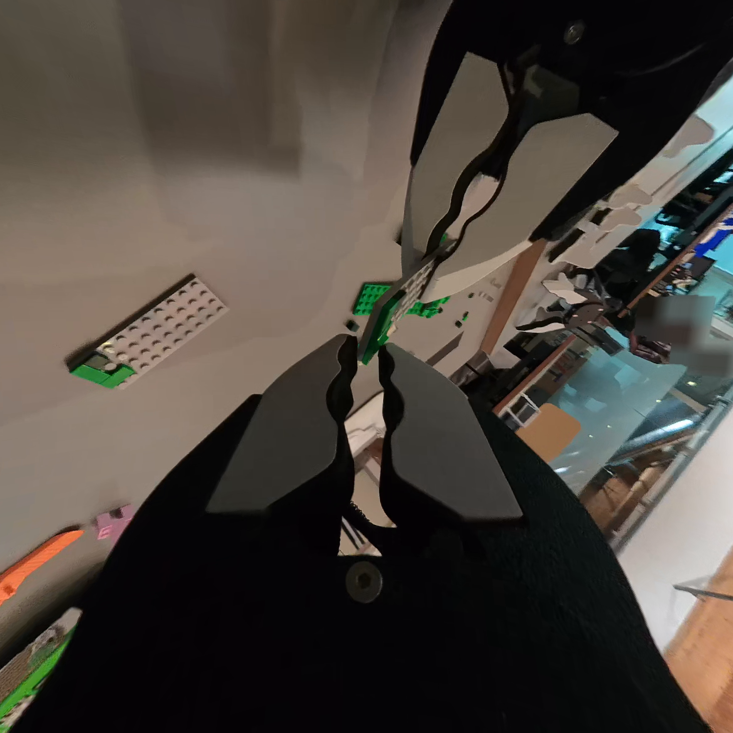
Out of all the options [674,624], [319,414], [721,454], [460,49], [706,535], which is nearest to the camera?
[319,414]

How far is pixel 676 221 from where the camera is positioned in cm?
321.2

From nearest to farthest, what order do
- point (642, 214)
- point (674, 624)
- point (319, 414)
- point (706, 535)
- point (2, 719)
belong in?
point (319, 414) → point (2, 719) → point (642, 214) → point (674, 624) → point (706, 535)

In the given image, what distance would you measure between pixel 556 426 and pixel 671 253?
1854 mm

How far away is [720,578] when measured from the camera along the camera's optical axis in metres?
2.995

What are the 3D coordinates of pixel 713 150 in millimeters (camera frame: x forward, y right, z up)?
(840, 932, 581)

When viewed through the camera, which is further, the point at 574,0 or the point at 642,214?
the point at 642,214

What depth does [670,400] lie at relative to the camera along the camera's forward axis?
13.376 feet

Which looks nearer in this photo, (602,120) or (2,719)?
(602,120)

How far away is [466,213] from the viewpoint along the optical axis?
1.014ft

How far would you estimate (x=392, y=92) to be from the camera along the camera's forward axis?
0.587 feet

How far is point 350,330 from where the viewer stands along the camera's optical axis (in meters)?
0.320

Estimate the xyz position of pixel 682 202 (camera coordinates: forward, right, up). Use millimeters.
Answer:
(2891, 2928, 1520)

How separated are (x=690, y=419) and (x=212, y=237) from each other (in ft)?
18.592

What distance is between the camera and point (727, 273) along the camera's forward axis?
4.702 meters

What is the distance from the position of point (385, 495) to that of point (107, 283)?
0.166 meters

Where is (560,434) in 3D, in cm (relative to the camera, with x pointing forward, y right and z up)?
(181.1, 112.5, -40.1)

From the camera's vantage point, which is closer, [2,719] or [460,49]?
[460,49]

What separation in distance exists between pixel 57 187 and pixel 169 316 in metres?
0.072

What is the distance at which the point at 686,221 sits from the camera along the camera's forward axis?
3007 mm

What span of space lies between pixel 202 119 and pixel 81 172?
0.170 feet

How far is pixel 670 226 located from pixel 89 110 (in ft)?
16.254

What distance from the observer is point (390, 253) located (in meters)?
0.279
